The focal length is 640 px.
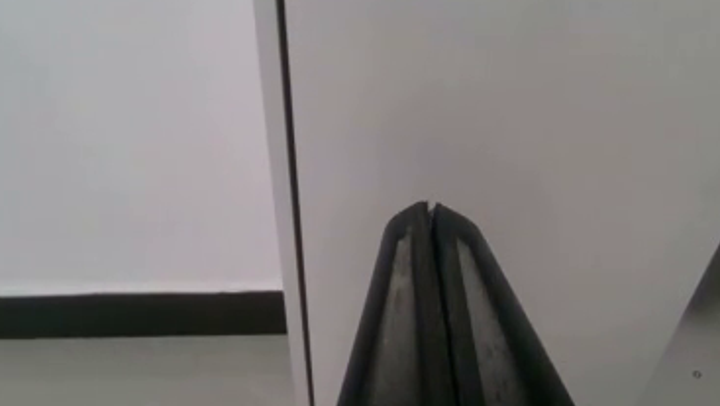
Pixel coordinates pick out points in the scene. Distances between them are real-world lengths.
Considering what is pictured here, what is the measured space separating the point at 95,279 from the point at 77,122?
0.22 meters

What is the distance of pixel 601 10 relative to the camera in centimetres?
30.3

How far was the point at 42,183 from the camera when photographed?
0.72m

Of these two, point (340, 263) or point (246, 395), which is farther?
point (246, 395)

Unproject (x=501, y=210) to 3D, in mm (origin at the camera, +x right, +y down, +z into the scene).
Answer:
(82, 5, 372)

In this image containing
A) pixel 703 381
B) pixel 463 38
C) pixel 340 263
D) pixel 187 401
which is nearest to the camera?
pixel 463 38

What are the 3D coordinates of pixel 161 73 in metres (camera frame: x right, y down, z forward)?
(-0.193, -0.125, 0.646)

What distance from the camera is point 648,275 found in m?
0.41

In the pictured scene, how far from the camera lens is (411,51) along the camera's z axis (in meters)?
0.31

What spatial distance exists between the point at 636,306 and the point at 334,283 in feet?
0.68

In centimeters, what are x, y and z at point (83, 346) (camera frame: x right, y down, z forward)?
(-36.5, 19.0, 84.4)

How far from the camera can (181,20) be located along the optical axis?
0.61m

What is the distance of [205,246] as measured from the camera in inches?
30.65

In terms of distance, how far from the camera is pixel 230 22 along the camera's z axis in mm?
615

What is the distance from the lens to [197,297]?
0.82 m

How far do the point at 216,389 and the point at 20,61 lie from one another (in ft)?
1.40

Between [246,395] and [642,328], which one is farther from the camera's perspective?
[246,395]

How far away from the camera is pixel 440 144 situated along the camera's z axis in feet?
1.12

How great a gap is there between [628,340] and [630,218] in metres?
0.12

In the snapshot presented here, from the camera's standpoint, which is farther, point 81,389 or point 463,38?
point 81,389

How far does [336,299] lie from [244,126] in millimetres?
325

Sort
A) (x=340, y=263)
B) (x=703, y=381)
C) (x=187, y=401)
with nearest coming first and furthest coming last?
(x=340, y=263), (x=703, y=381), (x=187, y=401)

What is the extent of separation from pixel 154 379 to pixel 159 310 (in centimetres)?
8.7
